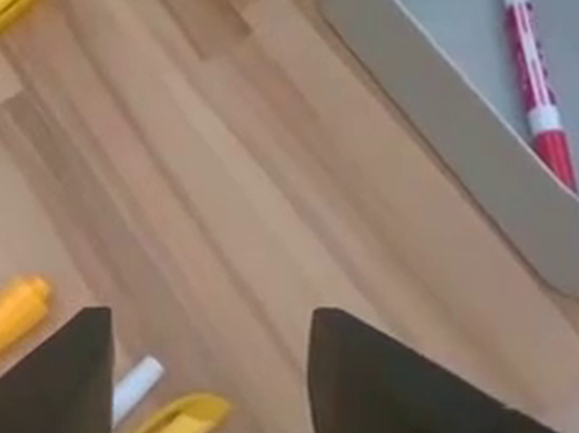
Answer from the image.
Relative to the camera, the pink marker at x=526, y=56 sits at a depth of 13.3 inches.
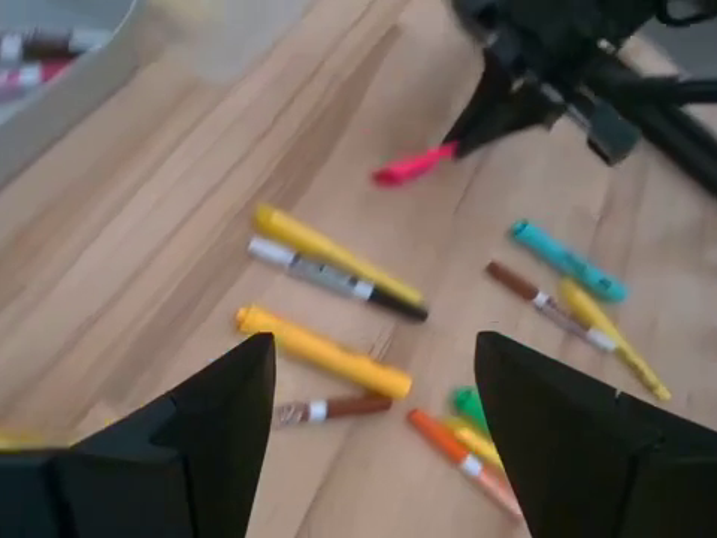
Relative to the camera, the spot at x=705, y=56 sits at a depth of 111.5 inches.
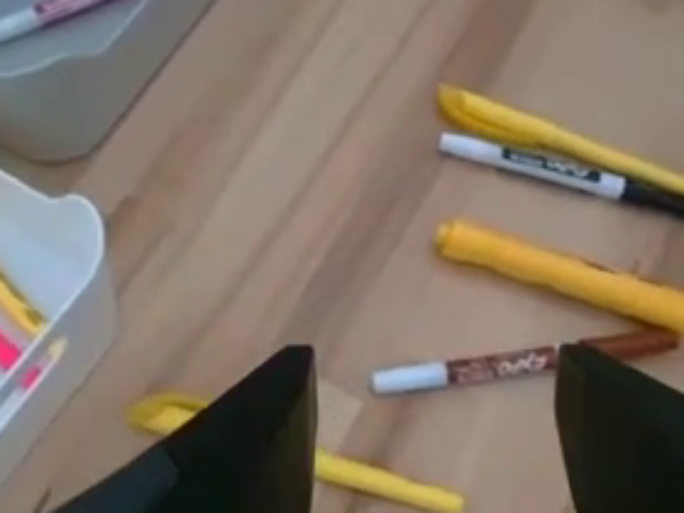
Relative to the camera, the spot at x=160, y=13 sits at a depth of 13.9 inches.
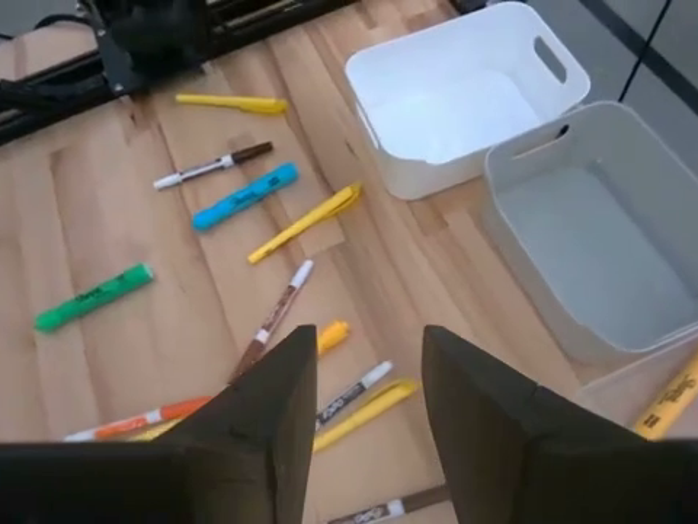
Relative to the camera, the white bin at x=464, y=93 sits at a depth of 20.7 inches.
